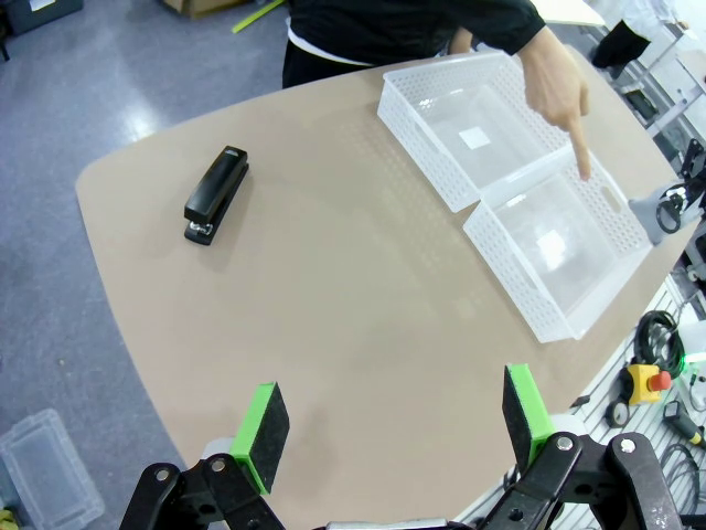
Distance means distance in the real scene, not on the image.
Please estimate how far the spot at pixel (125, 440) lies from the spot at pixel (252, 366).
102.7 centimeters

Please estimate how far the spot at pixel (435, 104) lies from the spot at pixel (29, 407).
151.5 centimeters

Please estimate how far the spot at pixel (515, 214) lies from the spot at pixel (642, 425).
55.9 centimeters

